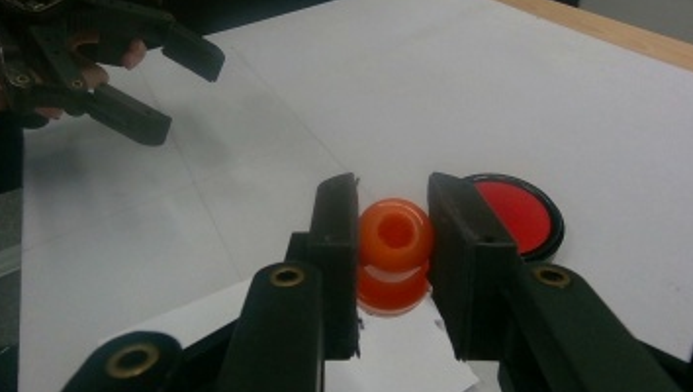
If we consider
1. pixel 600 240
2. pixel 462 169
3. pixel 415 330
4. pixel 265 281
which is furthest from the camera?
pixel 462 169

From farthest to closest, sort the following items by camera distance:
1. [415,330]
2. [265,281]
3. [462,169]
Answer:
[462,169], [415,330], [265,281]

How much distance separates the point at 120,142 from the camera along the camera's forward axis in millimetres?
339

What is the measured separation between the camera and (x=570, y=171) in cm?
27.0

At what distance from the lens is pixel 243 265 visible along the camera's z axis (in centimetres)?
24.0

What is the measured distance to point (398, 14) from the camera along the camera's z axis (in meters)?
0.48

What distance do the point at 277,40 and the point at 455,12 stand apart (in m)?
0.20

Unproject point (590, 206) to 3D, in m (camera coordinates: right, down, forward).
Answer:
(0.144, 0.006, 0.247)

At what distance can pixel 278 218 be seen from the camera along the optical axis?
264mm

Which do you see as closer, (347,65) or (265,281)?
(265,281)

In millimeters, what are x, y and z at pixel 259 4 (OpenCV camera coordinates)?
(-118, -260, 574)

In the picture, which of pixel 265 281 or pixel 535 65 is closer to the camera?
pixel 265 281

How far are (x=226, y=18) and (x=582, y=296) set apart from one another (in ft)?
1.94

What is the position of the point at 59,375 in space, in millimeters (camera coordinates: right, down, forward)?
(-134, 84, 202)

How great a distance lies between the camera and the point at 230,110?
1.181ft

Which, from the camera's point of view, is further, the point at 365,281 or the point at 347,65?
the point at 347,65

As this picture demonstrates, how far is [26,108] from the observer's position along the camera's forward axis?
8.26 inches

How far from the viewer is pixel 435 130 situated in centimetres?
31.6

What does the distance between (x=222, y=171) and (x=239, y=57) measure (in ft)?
0.58

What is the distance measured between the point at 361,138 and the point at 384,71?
0.10 metres

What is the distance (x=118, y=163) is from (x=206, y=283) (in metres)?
0.14

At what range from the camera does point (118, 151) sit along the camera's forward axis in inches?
12.95

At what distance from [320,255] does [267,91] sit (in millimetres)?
327
